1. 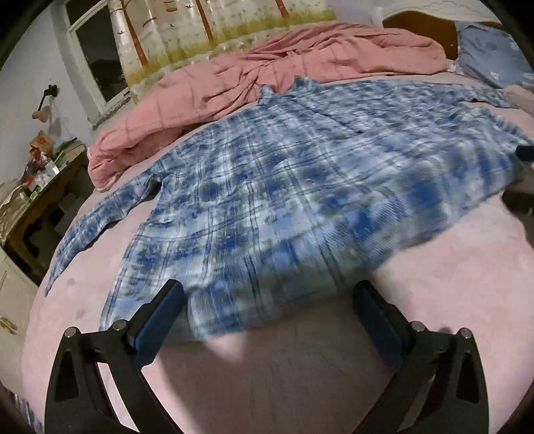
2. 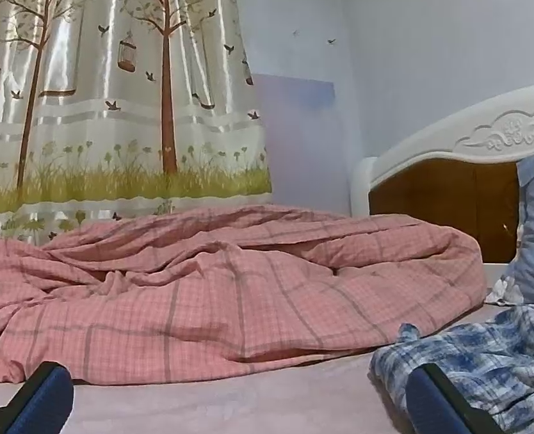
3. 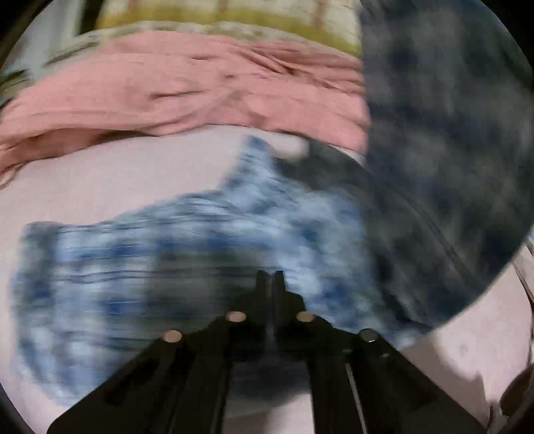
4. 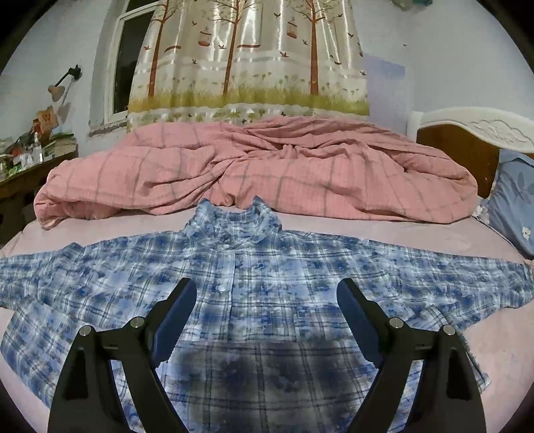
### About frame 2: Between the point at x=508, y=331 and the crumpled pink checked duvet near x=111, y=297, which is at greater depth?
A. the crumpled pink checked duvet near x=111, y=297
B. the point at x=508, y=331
A

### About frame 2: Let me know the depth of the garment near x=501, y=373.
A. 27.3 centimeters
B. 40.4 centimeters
A

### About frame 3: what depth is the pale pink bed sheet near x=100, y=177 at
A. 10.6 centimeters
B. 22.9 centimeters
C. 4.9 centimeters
B

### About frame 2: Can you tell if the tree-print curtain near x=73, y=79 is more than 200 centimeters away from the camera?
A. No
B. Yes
A

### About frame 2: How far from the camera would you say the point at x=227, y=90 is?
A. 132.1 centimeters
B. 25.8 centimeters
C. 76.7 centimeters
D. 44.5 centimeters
A

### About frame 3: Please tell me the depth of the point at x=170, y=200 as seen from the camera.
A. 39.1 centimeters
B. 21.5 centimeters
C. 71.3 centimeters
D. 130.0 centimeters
B

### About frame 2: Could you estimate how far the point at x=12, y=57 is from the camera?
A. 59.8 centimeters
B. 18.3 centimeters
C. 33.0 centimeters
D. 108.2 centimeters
D

